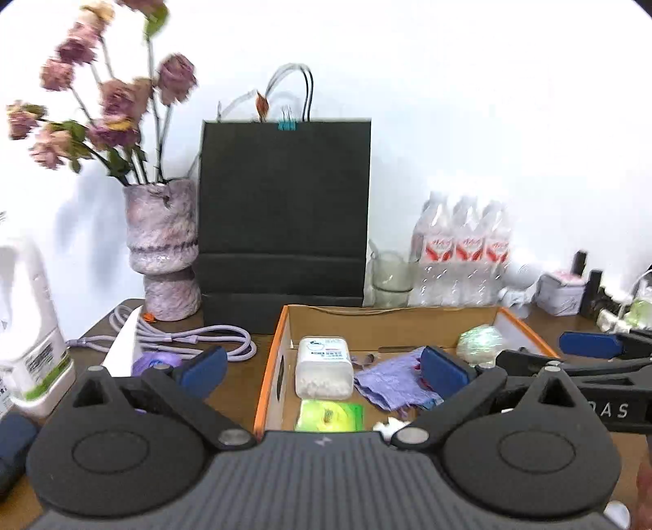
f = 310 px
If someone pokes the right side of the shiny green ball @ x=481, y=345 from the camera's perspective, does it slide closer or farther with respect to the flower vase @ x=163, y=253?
Closer
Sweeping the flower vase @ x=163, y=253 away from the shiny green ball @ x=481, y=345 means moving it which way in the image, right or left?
Left
